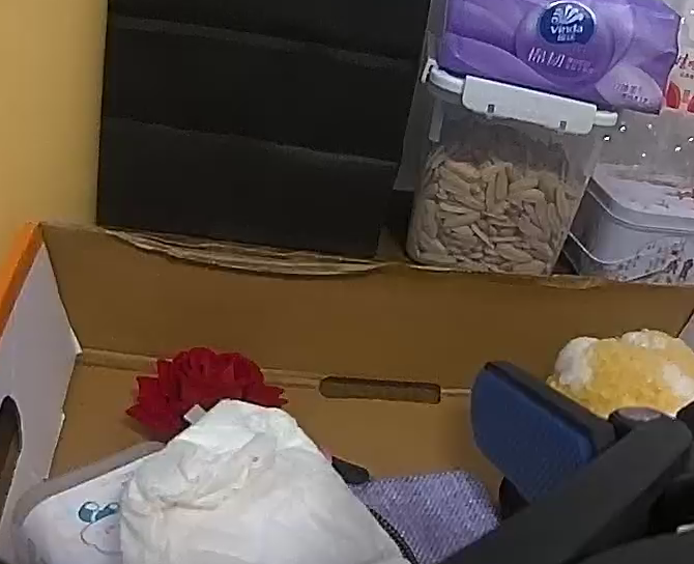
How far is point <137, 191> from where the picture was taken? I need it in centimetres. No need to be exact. 45 cm
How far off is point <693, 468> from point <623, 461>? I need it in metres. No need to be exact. 0.01 m
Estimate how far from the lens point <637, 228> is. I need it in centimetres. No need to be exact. 47 cm
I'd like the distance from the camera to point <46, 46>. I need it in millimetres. 285 mm
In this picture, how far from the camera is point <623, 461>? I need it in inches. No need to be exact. 4 in
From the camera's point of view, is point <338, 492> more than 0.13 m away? yes
